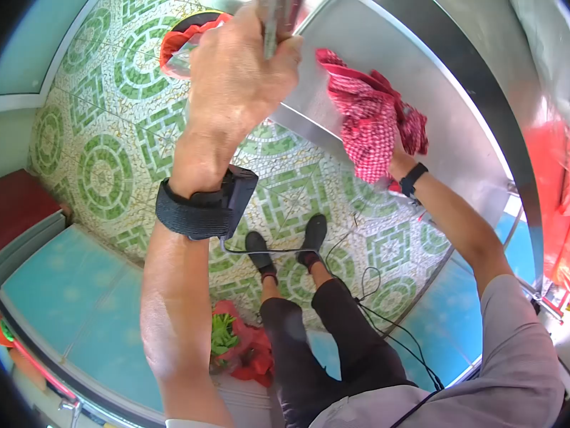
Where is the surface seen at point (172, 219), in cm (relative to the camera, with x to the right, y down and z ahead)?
(-7.8, 0.4, 13.6)

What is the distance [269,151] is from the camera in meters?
0.84

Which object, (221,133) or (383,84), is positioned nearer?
(221,133)

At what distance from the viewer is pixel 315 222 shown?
0.97 m

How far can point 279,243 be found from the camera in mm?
978

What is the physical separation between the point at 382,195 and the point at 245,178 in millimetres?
945

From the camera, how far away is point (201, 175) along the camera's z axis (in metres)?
0.14

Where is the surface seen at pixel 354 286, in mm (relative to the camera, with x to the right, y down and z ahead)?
(385, 411, 1143)

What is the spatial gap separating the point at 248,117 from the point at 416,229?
123.5cm

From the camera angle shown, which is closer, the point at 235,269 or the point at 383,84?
the point at 383,84

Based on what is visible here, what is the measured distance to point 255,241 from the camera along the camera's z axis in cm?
96.0

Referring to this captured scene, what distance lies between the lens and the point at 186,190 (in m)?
0.14

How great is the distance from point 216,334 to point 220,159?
0.94 metres

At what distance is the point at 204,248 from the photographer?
168 mm

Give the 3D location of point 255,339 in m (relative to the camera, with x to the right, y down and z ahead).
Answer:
(-0.164, 0.656, 1.004)

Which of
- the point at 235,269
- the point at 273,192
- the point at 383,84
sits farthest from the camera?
the point at 235,269

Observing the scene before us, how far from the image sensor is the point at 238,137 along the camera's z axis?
141 millimetres

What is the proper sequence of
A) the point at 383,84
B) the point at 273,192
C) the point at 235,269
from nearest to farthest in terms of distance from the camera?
the point at 383,84 → the point at 273,192 → the point at 235,269

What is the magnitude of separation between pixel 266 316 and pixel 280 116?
2.354ft

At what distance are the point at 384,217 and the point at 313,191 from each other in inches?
16.13

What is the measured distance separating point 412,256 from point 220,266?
1.09 metres

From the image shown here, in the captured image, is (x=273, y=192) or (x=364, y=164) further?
(x=273, y=192)

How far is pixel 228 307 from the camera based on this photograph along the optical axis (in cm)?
85.9
